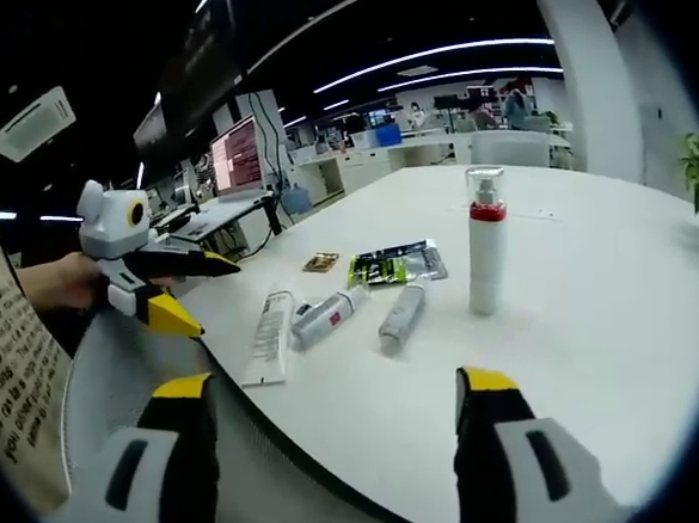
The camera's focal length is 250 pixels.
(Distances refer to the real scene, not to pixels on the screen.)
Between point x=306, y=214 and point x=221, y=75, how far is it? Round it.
~319cm.
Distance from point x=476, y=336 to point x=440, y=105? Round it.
~536cm.
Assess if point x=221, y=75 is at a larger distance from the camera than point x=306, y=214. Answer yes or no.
No.
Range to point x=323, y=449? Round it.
~17cm.
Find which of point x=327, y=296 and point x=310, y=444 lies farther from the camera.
Point x=327, y=296.
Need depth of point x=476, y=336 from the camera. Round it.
~25cm.
